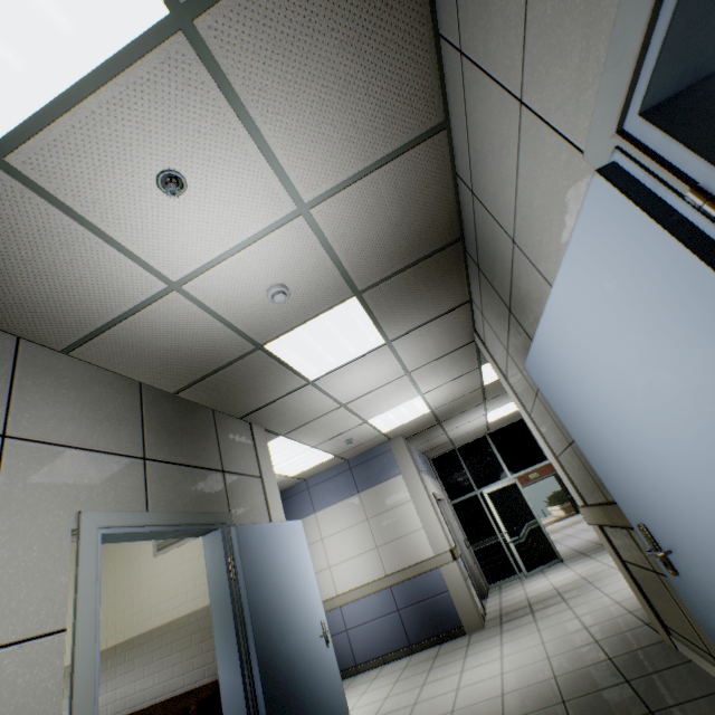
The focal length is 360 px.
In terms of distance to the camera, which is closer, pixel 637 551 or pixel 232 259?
pixel 232 259

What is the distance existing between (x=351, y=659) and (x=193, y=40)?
7.84 metres

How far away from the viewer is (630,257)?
1.05 meters

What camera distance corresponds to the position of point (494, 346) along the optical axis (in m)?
3.92

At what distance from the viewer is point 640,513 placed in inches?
65.5

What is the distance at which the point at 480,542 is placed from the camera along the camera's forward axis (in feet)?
29.1

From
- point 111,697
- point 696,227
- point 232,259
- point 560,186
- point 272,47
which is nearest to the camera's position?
point 696,227

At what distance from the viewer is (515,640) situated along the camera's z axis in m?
4.48

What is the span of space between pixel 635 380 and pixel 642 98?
87 cm

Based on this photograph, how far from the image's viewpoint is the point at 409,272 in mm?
3086

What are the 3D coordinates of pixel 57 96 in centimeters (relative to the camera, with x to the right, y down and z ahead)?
(-122, -106, 145)

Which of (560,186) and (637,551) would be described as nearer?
(560,186)

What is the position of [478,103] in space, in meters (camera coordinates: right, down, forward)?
(0.57, -1.20, 1.68)

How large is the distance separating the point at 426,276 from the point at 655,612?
3.40 metres

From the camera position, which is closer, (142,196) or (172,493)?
(142,196)

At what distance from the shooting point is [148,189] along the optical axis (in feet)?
6.03

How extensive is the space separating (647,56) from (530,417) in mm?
3507

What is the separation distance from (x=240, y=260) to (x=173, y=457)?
71.4 inches

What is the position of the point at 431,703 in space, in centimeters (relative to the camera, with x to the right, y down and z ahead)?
(77, 358, 370)

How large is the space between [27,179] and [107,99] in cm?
55

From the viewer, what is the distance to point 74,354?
257cm

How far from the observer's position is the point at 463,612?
225 inches

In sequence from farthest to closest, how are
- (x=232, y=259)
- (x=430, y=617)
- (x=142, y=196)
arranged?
(x=430, y=617)
(x=232, y=259)
(x=142, y=196)
